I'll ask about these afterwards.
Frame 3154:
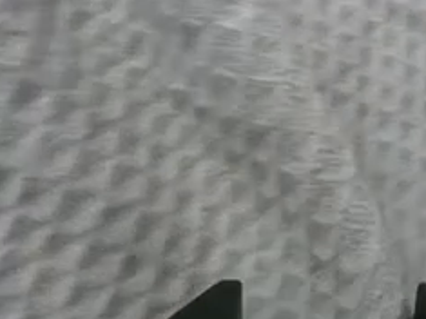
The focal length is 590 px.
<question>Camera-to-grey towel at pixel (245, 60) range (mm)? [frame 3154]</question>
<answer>126</answer>
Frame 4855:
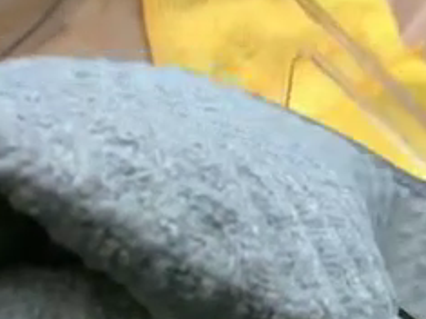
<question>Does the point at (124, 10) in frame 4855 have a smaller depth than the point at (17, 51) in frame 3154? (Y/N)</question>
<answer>N</answer>
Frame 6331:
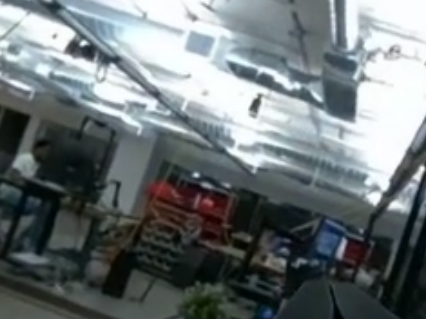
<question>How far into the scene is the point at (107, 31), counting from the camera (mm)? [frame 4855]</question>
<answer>263</answer>
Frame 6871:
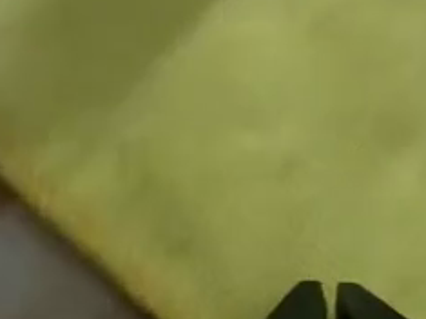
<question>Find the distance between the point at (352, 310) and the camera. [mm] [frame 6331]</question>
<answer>87</answer>
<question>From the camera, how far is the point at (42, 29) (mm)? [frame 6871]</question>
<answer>128</answer>
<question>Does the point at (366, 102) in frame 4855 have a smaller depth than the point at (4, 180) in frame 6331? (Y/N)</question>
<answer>Y</answer>
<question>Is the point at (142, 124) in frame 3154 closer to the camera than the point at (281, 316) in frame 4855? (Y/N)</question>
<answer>N</answer>
